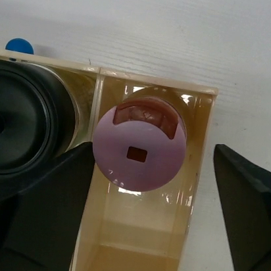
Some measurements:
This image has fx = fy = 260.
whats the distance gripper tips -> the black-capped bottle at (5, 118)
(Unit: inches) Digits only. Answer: 3.0
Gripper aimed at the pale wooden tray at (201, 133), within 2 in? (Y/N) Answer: Y
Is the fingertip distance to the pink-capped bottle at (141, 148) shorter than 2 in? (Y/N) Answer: Y
